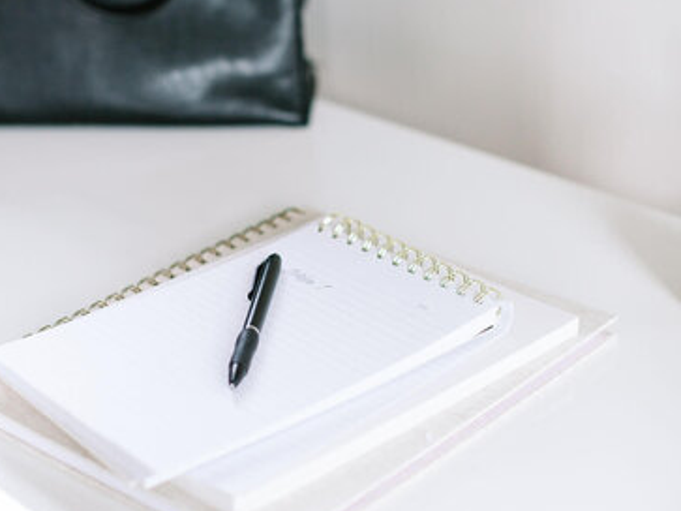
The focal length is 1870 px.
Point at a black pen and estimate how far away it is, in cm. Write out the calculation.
Location: (254, 318)
Edges: (233, 386), (274, 256)
Size in the image = √((274 − 233)² + (386 − 256)²) = 136 px
True size ≈ 6.1 cm
Distance from the camera = focal length × true size ÷ size in the image = 1870 × 6.1 ÷ 136 = 83.9 cm
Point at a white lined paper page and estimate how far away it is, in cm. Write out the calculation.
Location: (194, 333)
Edges: (25, 397), (490, 303)
Size in the image = √((490 − 25)² + (397 − 303)²) = 474 px
True size ≈ 20.7 cm
Distance from the camera = focal length × true size ÷ size in the image = 1870 × 20.7 ÷ 474 = 81.7 cm
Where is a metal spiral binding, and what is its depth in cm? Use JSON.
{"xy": [164, 275], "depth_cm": 92.5}
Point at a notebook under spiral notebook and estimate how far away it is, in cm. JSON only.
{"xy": [297, 391], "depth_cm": 78.7}
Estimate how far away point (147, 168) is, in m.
1.103
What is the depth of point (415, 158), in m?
1.117
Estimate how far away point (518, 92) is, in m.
1.160
